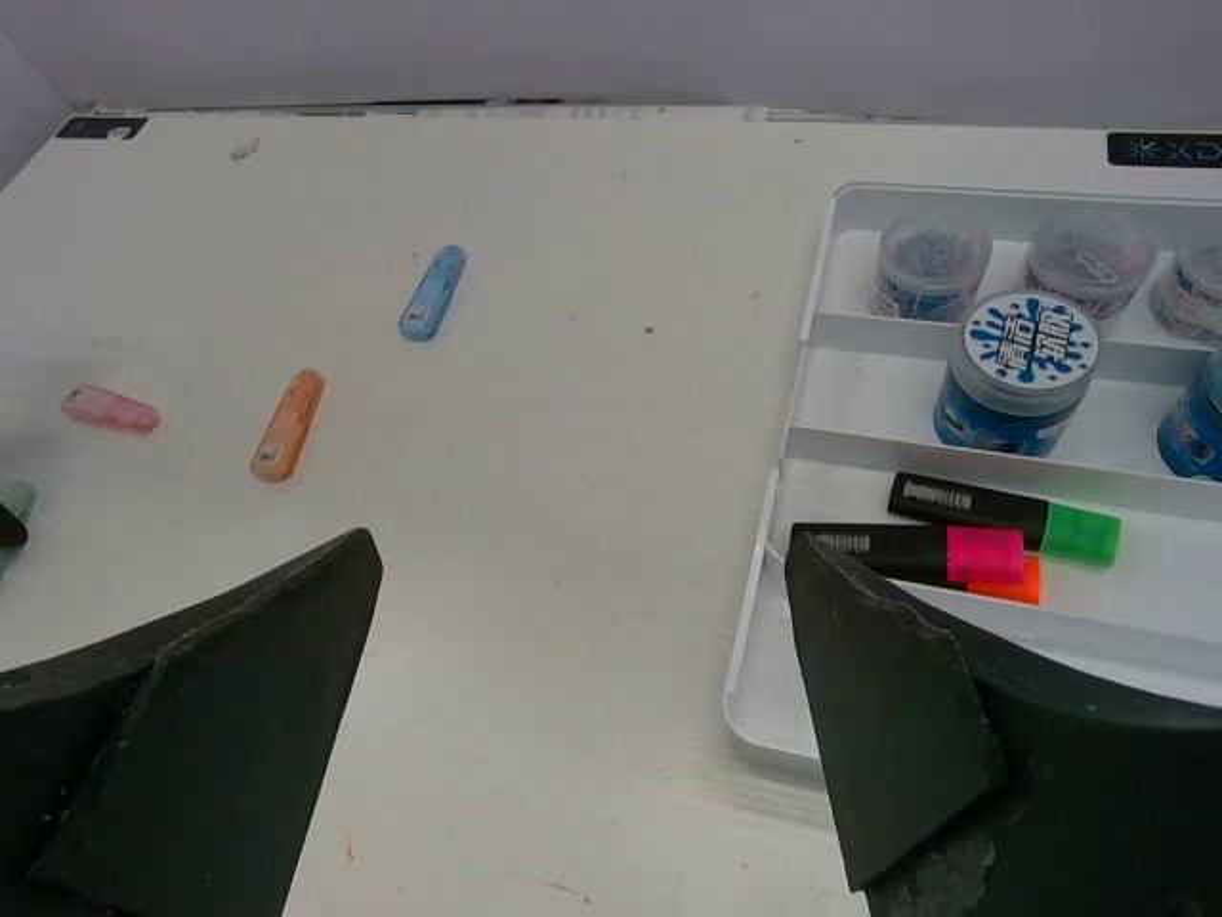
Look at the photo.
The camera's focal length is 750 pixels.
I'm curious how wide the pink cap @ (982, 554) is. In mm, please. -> 33
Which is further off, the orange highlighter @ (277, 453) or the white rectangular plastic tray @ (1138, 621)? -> orange highlighter
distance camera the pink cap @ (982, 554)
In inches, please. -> 13.4
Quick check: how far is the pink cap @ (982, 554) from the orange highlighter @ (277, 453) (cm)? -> 41.6
